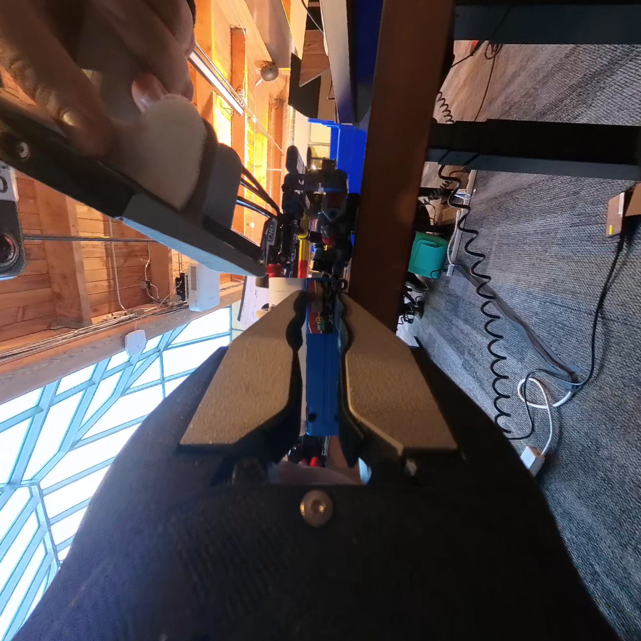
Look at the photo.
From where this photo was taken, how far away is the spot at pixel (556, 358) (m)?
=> 0.869 meters
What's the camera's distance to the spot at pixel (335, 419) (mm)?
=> 170 millimeters
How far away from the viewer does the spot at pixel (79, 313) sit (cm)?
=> 257.0 centimeters
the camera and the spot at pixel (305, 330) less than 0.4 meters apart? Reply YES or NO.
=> YES
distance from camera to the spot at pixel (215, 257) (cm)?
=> 13.3 centimeters
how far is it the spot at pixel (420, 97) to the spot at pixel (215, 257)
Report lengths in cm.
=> 12.9 centimeters
